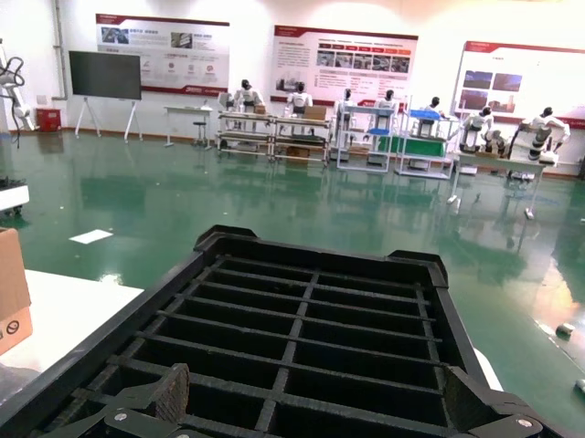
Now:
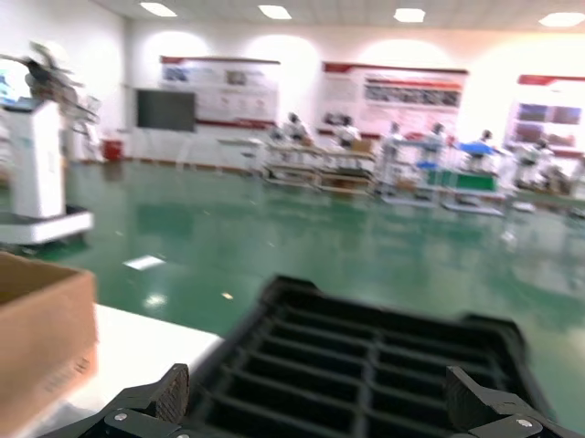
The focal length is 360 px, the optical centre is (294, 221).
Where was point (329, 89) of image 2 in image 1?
[281, 54]
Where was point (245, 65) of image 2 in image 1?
[192, 26]
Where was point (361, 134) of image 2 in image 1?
[315, 101]
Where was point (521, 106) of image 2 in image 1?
[467, 73]
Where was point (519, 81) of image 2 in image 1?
[466, 48]
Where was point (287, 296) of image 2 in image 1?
[227, 245]
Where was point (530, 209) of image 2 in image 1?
[475, 173]
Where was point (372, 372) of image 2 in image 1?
[305, 306]
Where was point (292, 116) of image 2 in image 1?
[243, 82]
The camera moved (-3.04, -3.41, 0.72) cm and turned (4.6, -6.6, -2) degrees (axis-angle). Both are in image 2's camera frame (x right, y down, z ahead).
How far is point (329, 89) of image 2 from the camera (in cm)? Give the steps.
Match in image 1: (281, 54)
Lens distortion: small
Corrected for the turn = (281, 54) rotated by (-4.6, 6.6, 2) degrees = (327, 88)
Disparity in x = 327 - 329 = -2 px, too small to triangulate
Depth by eye: about 713.1 cm
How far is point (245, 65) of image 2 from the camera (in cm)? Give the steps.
Match in image 1: (192, 26)
Lens distortion: small
Corrected for the turn = (192, 26) rotated by (-4.6, 6.6, 2) degrees = (244, 63)
Disparity in y = 63 - 65 = -2 px, too small to triangulate
Depth by eye: about 735.8 cm
